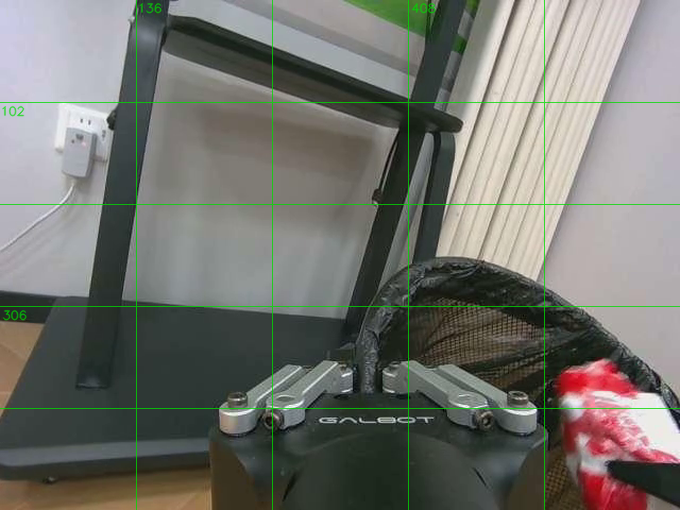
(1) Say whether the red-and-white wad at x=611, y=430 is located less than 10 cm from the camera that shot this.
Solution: no
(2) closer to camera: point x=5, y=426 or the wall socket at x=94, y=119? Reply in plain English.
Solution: Point x=5, y=426 is closer to the camera.
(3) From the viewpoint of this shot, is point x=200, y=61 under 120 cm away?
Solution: yes
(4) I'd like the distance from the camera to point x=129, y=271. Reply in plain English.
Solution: It's about 85.8 cm away.
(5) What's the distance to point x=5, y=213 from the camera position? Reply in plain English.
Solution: 75.2 cm or so.
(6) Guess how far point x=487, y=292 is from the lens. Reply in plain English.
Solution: Somewhere near 28.0 cm.
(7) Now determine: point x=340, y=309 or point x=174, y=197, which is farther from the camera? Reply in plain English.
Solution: Point x=340, y=309, I'd say.
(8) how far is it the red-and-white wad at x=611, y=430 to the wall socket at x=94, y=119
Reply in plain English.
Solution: Roughly 87.1 cm in a straight line.
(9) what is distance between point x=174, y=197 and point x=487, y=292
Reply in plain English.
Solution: Just about 73.5 cm.
